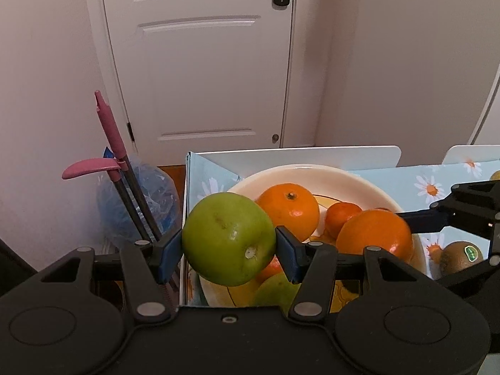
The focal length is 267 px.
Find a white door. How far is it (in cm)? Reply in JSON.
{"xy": [197, 32], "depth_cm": 96.3}
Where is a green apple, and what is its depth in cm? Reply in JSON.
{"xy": [229, 239], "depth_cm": 12.2}
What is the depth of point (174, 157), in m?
1.406
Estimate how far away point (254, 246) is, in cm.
12.6
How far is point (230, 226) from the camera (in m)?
0.124
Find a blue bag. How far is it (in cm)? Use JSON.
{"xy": [115, 215], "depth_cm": 77.8}
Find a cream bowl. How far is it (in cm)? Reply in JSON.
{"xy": [369, 186], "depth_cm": 24.9}
